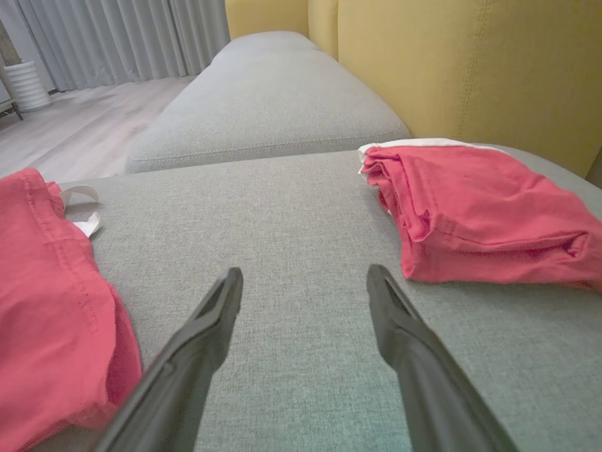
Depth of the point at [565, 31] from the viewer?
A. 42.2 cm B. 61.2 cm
A
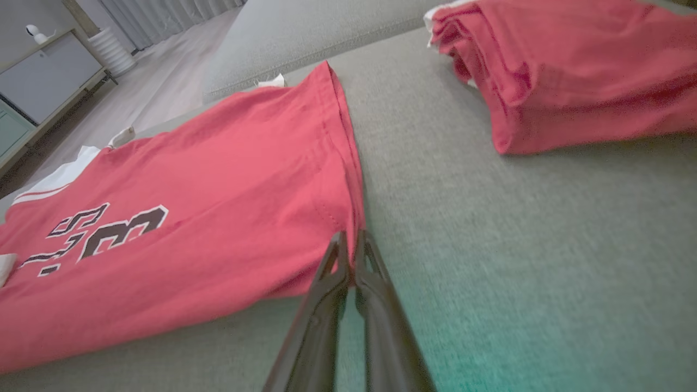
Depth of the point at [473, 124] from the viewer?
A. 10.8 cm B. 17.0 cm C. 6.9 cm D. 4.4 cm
B
